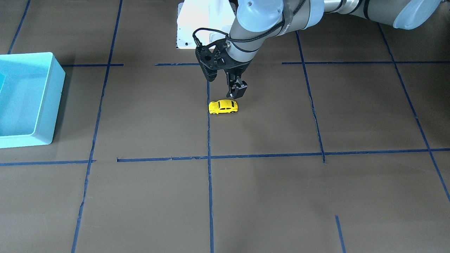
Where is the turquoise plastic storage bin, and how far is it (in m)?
(31, 84), 0.918 m
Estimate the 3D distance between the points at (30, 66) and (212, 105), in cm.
69.5
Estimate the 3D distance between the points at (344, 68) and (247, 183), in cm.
64.1
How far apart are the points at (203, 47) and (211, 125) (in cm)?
37.5
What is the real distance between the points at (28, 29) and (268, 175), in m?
1.149
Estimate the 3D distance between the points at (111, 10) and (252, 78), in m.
0.710
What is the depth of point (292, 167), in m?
0.836
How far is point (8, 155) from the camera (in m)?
0.810
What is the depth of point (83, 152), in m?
0.821
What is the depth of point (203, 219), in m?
0.754
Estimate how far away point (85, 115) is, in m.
0.880
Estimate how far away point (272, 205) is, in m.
0.779
